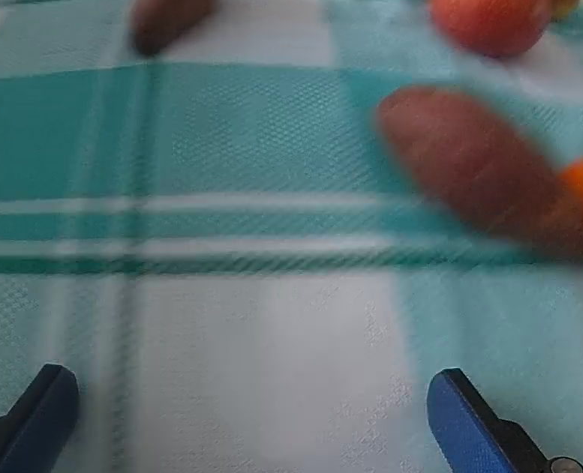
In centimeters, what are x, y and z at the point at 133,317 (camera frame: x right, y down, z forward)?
(-4.4, 2.3, 12.4)

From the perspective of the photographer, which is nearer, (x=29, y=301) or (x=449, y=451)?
(x=449, y=451)

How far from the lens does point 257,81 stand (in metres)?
0.184

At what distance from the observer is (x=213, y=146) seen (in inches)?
6.36

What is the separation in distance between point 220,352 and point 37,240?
0.070m

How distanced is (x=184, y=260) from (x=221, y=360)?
0.109 ft

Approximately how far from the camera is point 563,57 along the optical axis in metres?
0.242

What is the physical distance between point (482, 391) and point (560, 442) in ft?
0.109

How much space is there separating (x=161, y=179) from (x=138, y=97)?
4.5 centimetres

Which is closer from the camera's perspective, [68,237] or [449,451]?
[449,451]

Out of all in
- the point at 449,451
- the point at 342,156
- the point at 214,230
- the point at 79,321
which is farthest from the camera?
the point at 342,156

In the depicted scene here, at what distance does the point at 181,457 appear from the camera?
0.344ft

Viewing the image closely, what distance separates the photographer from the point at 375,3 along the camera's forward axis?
0.237 meters

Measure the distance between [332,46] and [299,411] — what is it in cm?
16.3

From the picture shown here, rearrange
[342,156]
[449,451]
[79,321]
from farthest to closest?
[342,156]
[79,321]
[449,451]

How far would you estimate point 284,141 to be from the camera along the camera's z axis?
0.546 ft

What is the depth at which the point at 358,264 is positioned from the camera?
14.1 centimetres

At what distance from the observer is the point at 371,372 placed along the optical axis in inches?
4.83

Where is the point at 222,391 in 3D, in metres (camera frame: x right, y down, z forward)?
(-0.018, 0.041, 0.116)

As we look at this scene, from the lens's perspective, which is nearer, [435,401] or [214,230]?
[435,401]

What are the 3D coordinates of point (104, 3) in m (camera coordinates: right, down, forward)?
(-0.098, -0.128, 0.214)

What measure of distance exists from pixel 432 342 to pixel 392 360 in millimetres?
14

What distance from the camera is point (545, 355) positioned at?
130mm
